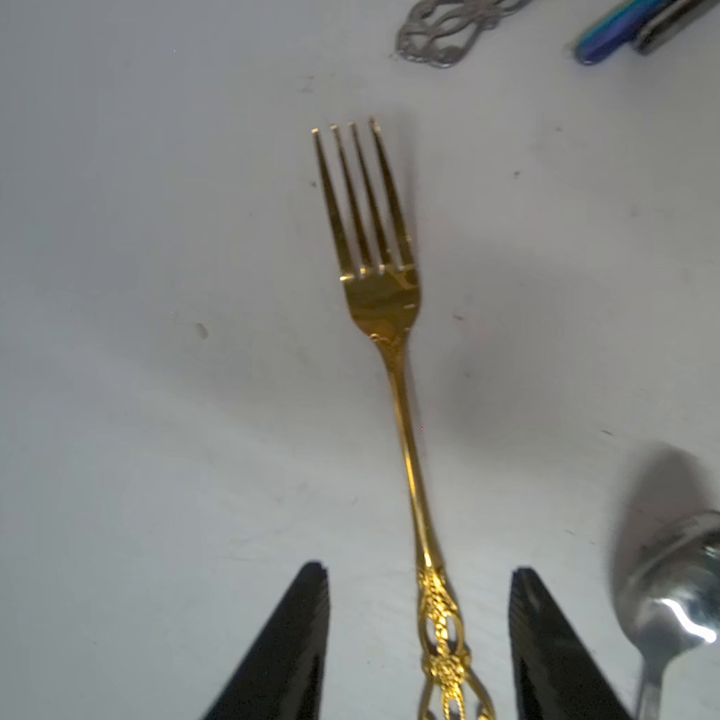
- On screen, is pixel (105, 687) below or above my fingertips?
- Pixel (105, 687) appears below the fingertips in the image.
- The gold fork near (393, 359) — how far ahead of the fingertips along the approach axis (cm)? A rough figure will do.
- About 8 cm.
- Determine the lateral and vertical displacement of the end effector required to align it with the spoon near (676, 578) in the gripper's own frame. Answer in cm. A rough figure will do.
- You'd move 8 cm right and 5 cm down.
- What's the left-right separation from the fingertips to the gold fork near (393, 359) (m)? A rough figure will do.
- Close to 0.01 m left.
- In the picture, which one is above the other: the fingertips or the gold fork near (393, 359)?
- In the picture, the gold fork near (393, 359) is above the fingertips.
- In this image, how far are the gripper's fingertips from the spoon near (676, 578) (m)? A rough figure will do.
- I estimate 0.10 m.
